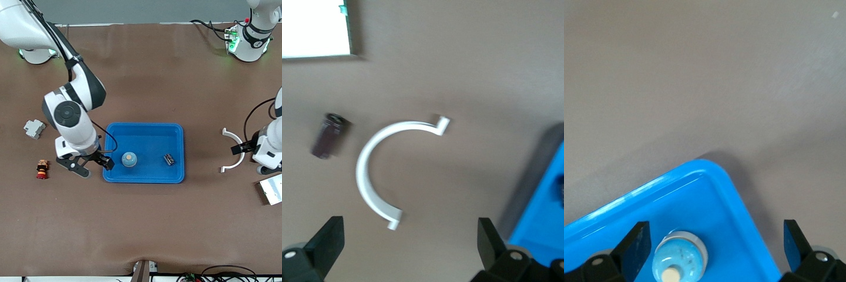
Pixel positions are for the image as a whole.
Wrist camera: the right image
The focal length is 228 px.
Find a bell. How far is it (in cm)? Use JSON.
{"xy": [681, 265], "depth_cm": 25.3}
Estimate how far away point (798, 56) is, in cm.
26.4
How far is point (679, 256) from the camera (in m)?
0.255
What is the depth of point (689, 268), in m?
0.255
